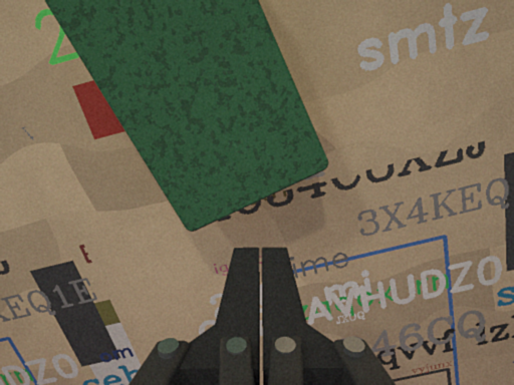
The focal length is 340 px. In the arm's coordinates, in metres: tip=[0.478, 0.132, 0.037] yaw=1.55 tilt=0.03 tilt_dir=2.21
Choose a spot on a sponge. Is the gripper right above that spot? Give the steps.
Sponge: at (198, 97)
Going straight down, the gripper lands at: (257, 206)
Gap right in the picture ~ -0.022 m
Gap up in the picture ~ 0.061 m
Picture right, in the arm's axes = (cos(yaw), sin(yaw)) = (cos(1.55), sin(1.55)) = (0.021, 1.000)
Picture up, in the arm's axes = (-sin(yaw), cos(yaw)) = (-1.000, 0.021)
Move = gap right * picture right + gap up * picture up = -0.022 * (0.021, 1.000) + 0.061 * (-1.000, 0.021) = (-0.061, -0.021) m
New position = tip + move = (0.478, 0.132) + (-0.061, -0.021) = (0.417, 0.111) m
Length of the move = sqrt((-0.061)**2 + (-0.021)**2) = 0.065 m
Lined up (within 0.02 m)? 0.065 >= 0.02, so no
